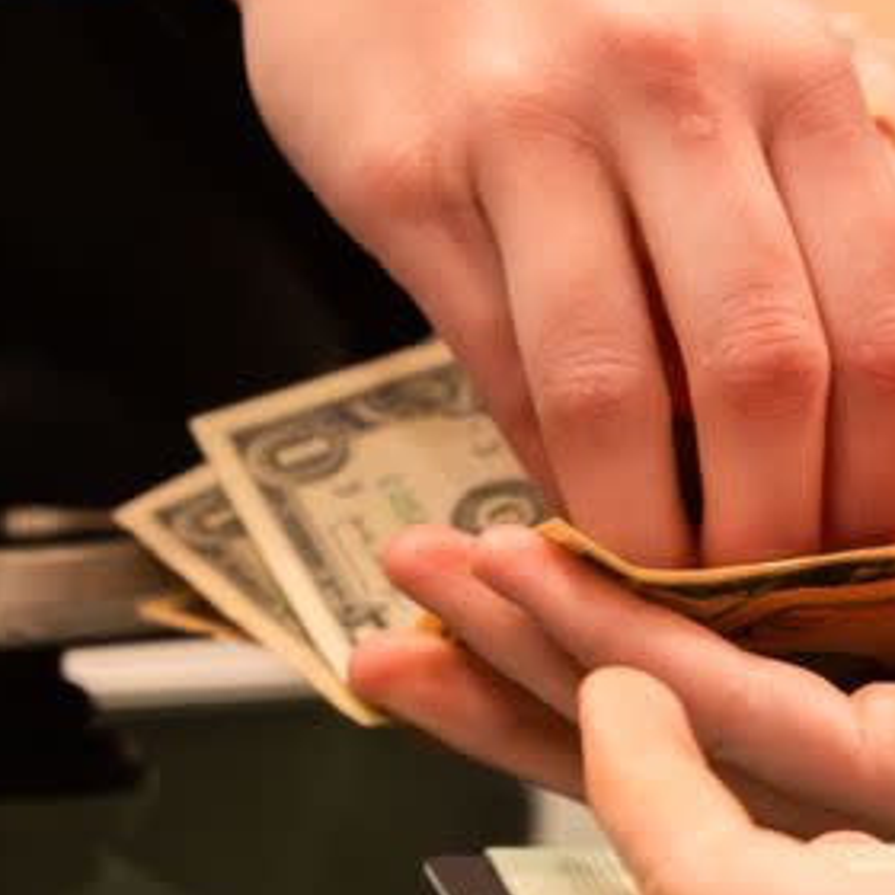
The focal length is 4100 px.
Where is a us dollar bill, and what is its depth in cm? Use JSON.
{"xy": [359, 484], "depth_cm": 75.5}
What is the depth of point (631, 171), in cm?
65.7
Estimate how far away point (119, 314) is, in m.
0.92
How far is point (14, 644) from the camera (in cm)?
74.1
